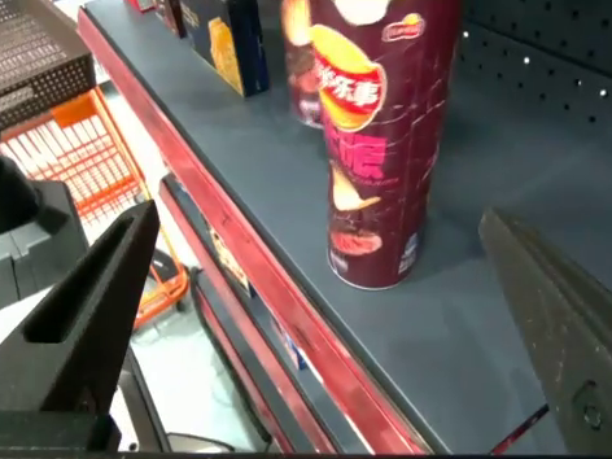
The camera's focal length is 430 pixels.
Can you tell how far the red strip at pixel 247,261 is from the camera? Don't guess: give 'N/A' if it isn't shown.
approximately 36.8cm
How far would I have to move to get from the point at 266,105 to the point at 564,153 in a straight line?
approximately 29.4cm
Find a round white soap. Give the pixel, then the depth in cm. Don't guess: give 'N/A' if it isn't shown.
N/A
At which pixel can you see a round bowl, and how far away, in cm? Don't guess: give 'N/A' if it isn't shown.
N/A
